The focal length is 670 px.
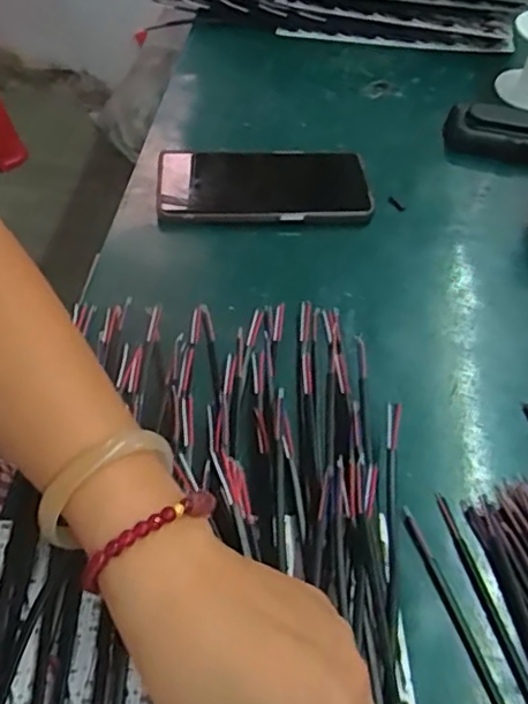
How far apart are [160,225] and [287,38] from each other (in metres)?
0.292

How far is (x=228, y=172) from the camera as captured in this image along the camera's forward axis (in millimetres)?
511

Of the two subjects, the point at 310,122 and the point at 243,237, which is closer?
the point at 243,237

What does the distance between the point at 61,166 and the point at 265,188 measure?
4.140 feet

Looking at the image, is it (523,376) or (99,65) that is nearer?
(523,376)

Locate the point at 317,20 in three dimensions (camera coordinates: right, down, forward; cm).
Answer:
(5.4, -33.3, 64.2)

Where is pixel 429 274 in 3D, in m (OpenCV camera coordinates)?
(0.117, -0.055, 0.468)

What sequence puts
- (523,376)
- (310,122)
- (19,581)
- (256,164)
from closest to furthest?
(19,581)
(523,376)
(256,164)
(310,122)

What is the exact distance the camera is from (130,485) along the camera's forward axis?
27.4cm

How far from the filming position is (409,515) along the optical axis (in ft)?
1.220

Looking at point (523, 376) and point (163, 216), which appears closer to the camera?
point (523, 376)

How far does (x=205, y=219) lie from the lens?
19.13 inches

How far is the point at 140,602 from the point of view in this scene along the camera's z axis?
0.824 feet

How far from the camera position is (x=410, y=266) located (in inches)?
18.68

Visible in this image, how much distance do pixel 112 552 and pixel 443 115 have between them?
0.481 meters

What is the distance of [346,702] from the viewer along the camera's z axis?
0.252 m

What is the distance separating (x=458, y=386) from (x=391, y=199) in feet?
0.561

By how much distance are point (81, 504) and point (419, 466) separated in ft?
0.647

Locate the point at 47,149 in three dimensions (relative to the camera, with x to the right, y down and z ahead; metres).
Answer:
(-0.535, -0.504, 1.615)

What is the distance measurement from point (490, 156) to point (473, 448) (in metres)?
0.276

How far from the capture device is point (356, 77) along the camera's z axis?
61.4 centimetres

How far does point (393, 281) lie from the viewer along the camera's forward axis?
469 millimetres

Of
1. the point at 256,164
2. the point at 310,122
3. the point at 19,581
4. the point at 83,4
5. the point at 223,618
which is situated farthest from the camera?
the point at 83,4
